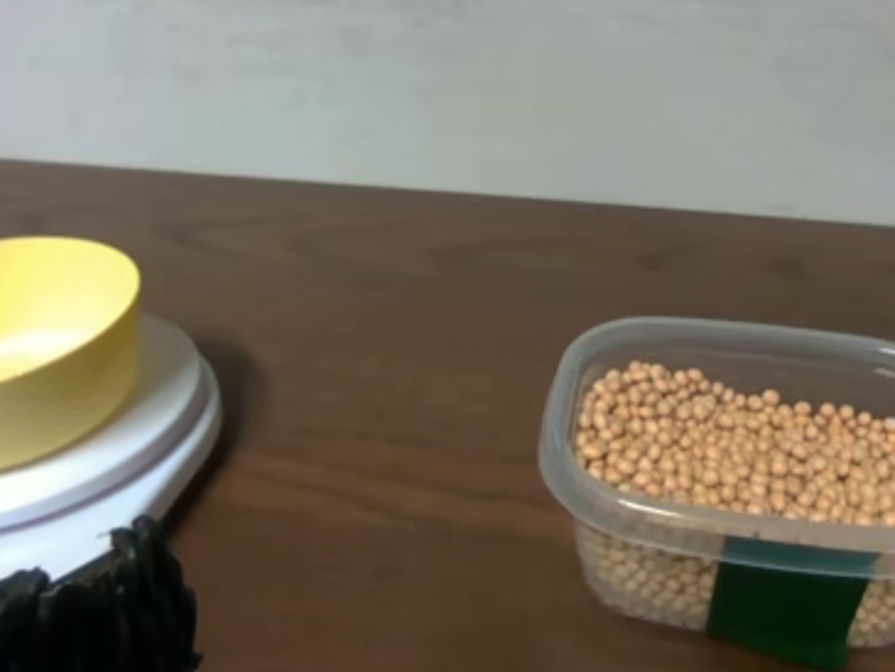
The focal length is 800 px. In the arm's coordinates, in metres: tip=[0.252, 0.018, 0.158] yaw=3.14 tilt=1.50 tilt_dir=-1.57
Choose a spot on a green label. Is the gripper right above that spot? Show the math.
Green label: pixel (780, 611)
Going straight down, the gripper lands: below the image
Error right in the image ~ 0.075 m
Error up in the image ~ 0.119 m
Image right, in the arm's axes = (cos(yaw), sin(yaw)) = (cos(3.14), sin(3.14)) = (-1.000, 0.002)
Image up, in the arm's axes = (-sin(yaw), cos(yaw)) = (-0.002, -1.000)
Move = error right * image right + error up * image up = 0.075 * (-1.000, 0.002) + 0.119 * (-0.002, -1.000) = (-0.075, -0.119) m
New position = tip + move = (0.252, 0.018) + (-0.075, -0.119) = (0.177, -0.101) m
Distance to move = sqrt((-0.075)**2 + (-0.119)**2) = 0.141 m
Lined up (within 0.02 m)? 0.141 >= 0.02, so no
